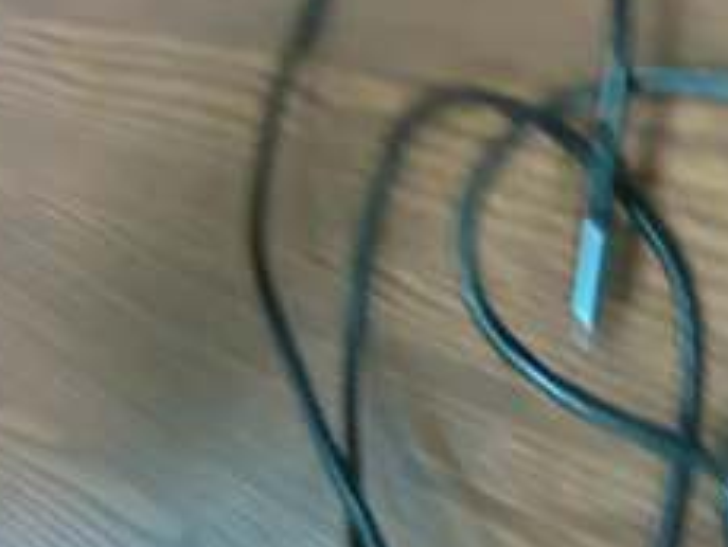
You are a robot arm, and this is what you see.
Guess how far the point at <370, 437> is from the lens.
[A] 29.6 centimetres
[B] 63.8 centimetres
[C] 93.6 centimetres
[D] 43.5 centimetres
[A] 29.6 centimetres
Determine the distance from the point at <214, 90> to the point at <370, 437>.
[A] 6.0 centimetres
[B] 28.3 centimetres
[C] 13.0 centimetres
[C] 13.0 centimetres
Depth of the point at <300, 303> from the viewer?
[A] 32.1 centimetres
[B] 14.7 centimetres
[A] 32.1 centimetres
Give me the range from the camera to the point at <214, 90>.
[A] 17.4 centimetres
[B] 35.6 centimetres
[B] 35.6 centimetres
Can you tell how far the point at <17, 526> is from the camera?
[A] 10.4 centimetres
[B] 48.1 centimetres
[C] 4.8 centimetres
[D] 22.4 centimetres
[B] 48.1 centimetres
